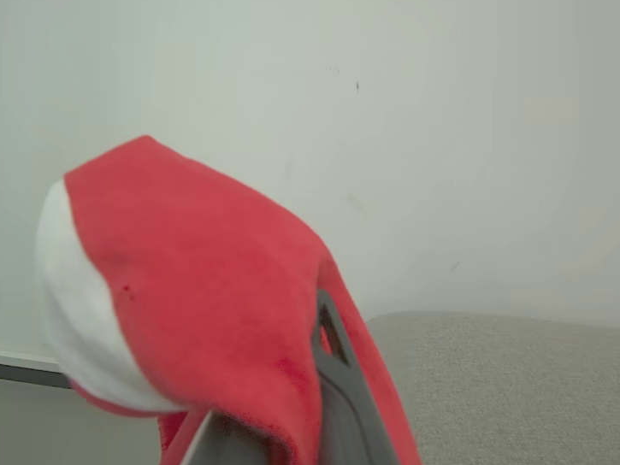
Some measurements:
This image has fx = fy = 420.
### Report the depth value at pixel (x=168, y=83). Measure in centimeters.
Pixel (x=168, y=83) has a depth from the camera of 59 cm.

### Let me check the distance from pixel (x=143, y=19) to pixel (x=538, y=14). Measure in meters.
The vector from pixel (x=143, y=19) to pixel (x=538, y=14) has a length of 0.50 m.

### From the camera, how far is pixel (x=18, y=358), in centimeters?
The z-distance from the camera to pixel (x=18, y=358) is 78 cm.

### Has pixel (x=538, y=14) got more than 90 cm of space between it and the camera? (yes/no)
No

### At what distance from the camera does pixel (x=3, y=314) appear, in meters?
The depth of pixel (x=3, y=314) is 0.76 m.

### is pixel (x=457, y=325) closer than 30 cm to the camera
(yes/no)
No

